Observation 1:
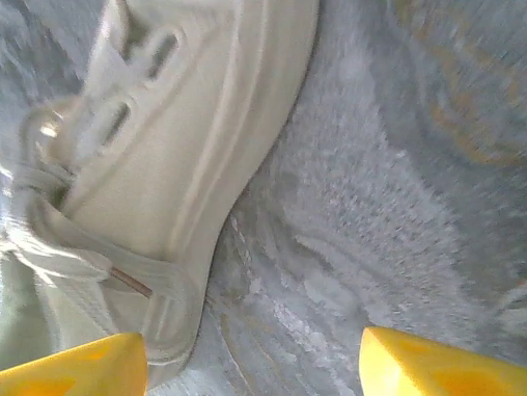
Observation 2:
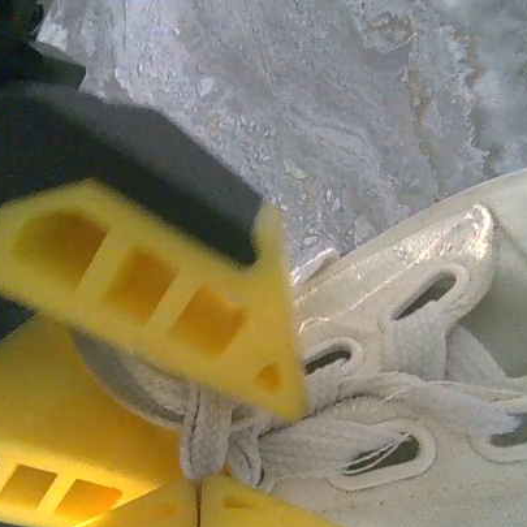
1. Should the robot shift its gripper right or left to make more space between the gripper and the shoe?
left
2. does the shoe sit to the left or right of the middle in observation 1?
left
